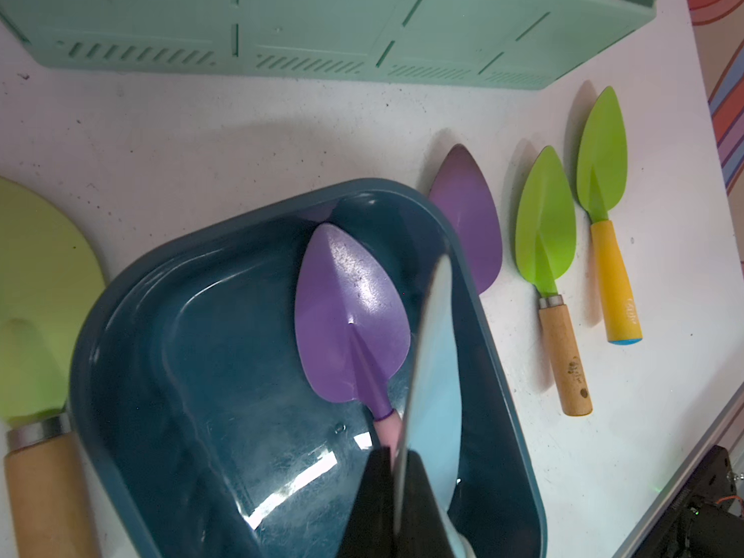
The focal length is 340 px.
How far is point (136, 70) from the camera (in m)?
0.167
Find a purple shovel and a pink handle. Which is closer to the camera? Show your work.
Purple shovel: at (460, 194), depth ≈ 23.7 cm
Pink handle: at (386, 424), depth ≈ 20.9 cm
Compare the depths: 20.9 < 23.7
Answer: pink handle
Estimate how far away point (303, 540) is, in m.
0.203
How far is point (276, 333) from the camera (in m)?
0.195
